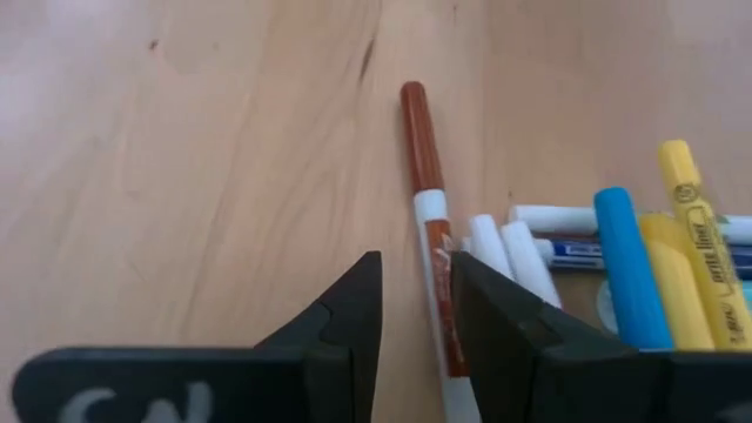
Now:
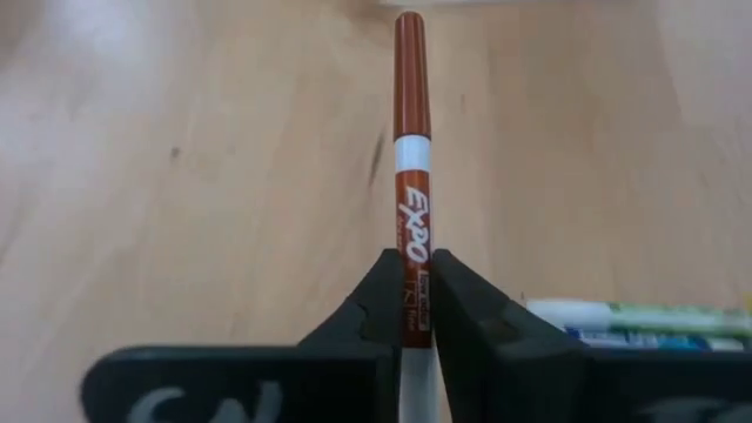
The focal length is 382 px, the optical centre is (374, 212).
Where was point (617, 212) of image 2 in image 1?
[607, 119]
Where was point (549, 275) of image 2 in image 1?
[538, 175]
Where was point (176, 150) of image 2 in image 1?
[154, 43]
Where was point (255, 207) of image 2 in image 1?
[238, 100]
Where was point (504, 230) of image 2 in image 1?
[495, 132]
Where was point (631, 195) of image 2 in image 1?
[622, 105]
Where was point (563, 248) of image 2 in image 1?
[553, 150]
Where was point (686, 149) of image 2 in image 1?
[678, 65]
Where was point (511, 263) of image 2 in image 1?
[501, 163]
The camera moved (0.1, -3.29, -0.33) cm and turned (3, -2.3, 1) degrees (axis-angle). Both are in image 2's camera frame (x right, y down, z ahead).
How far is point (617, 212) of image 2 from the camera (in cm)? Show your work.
Same point in image 1: (607, 119)
Lens distortion: small
With the camera's turn undone = (607, 119) rotated by (-3, 2.3, -1) degrees = (624, 134)
Shift in y = 134 - 212 = -78 px
Pixels from centre = 134 - 212 = -78 px
Depth = (focal length * move down - pixels from centre * move ahead) / shift = (382 * (-3.29) - (-78) * (-0.33)) / (-78) = (-1256.78 - 25.74) / (-78) = -1282.52 / (-78) = 16.4 cm
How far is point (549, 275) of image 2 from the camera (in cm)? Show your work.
Same point in image 1: (538, 175)
Lens distortion: small
With the camera's turn undone = (538, 175) rotated by (-3, 2.3, -1) degrees = (555, 192)
Shift in y = 192 - 275 = -83 px
Pixels from centre = 192 - 212 = -20 px
Depth = (focal length * move down - pixels from centre * move ahead) / shift = (382 * (-3.29) - (-20) * (-0.33)) / (-83) = (-1256.78 - 6.6) / (-83) = -1263.38 / (-83) = 15.2 cm
